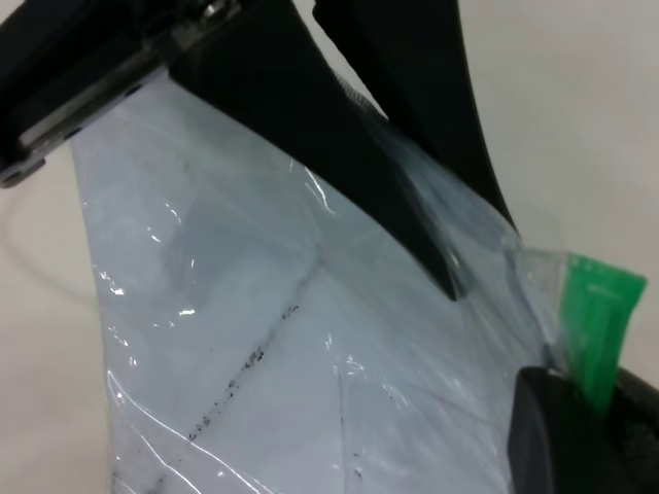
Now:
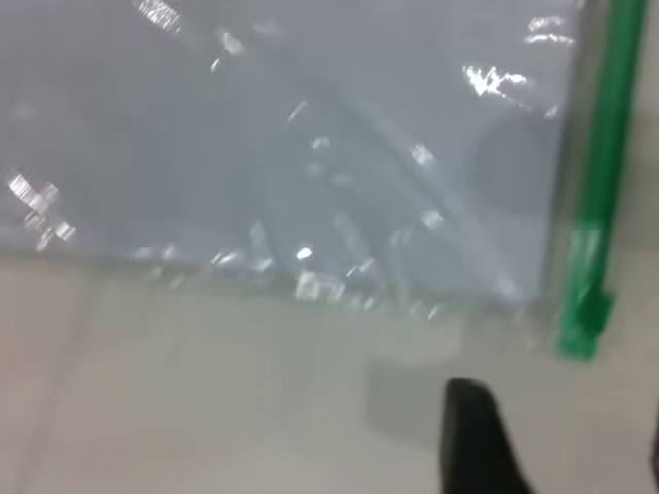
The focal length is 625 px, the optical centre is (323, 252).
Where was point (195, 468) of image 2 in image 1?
out of view
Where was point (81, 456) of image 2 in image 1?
out of view
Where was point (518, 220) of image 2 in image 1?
out of view
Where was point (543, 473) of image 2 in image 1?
out of view
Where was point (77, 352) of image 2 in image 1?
out of view
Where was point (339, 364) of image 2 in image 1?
out of view
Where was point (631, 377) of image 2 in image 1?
out of view
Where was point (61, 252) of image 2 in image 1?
out of view
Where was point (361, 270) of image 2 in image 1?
out of view
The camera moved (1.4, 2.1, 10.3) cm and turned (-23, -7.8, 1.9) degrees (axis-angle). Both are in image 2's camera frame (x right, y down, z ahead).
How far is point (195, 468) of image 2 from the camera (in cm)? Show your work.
In image 1: out of view, so can't triangulate
Depth by eye ≈ 21.7 cm
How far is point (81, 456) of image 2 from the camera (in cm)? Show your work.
In image 1: out of view, so can't triangulate
Depth by eye ≈ 22.6 cm
